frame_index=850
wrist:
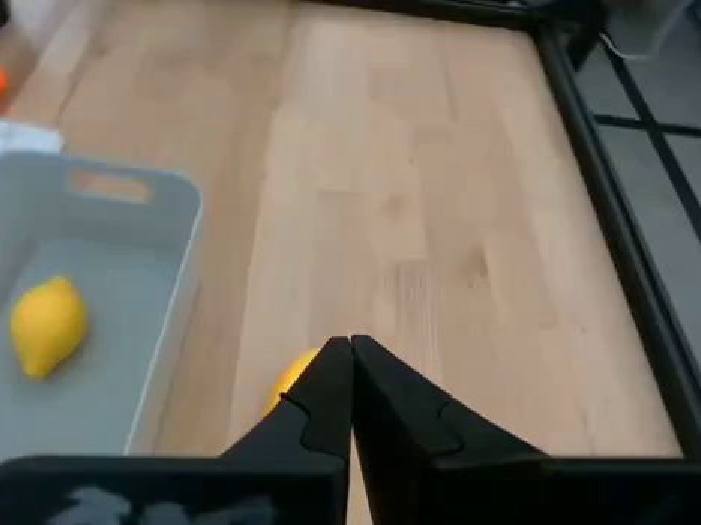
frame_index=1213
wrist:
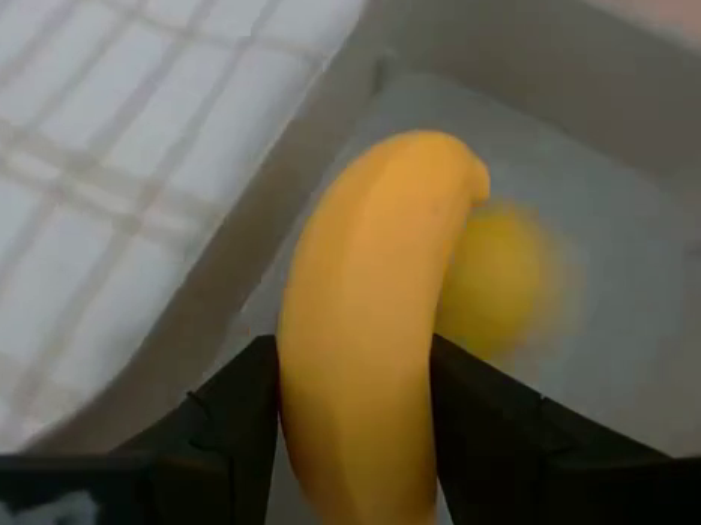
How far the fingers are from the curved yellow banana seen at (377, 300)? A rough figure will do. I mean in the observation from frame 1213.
2 cm.
